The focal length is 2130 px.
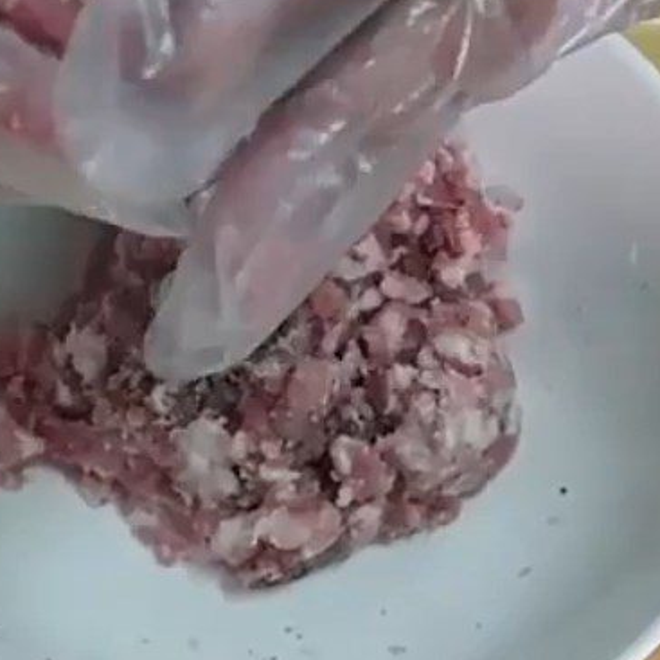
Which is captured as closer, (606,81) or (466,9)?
(466,9)

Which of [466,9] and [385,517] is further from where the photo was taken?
[385,517]

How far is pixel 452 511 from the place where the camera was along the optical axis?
0.59m

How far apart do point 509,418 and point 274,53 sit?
7.2 inches

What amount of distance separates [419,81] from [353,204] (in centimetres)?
3

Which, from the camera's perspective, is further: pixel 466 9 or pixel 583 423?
pixel 583 423

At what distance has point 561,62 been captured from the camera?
609 mm

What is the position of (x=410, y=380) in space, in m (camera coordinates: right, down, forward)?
(0.02, 0.01, 0.57)

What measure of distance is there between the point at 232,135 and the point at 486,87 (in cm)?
6

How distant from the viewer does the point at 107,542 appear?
58 cm

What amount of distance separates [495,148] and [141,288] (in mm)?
119

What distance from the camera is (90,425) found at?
1.89ft

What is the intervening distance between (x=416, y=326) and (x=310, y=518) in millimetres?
62

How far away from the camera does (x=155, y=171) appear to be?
420 millimetres

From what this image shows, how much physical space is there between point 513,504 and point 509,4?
178 millimetres

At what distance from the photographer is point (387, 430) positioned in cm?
57

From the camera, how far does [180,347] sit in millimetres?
480

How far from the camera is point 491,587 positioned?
22.6 inches

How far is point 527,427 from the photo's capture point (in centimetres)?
60

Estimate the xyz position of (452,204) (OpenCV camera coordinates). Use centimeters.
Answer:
(3, -4, 60)

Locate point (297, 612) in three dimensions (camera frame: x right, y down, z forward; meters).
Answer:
(-0.01, 0.08, 0.57)
